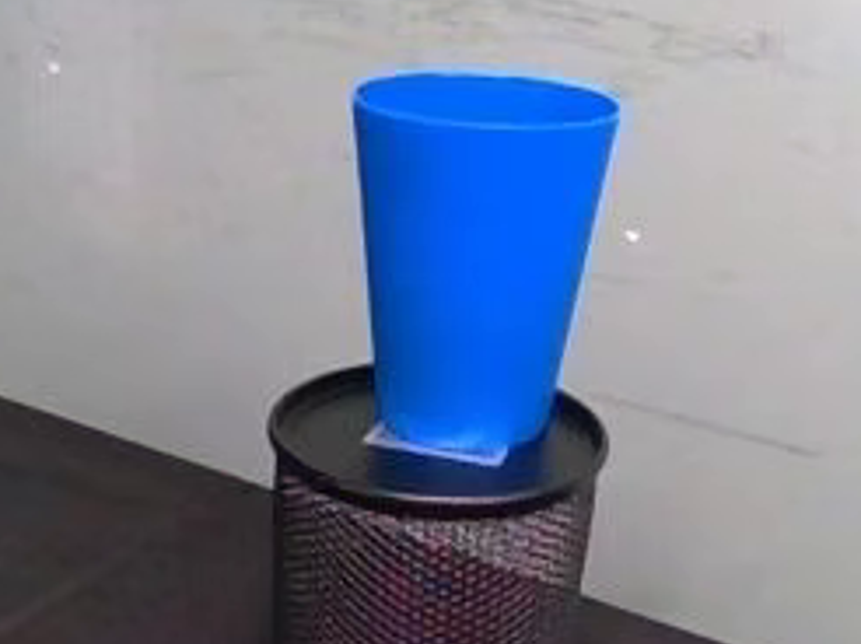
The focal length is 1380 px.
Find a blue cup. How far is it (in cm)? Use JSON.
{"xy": [477, 162], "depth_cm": 29.7}
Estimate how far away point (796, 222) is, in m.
0.639
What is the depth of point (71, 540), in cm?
47.9
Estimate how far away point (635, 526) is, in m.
0.750
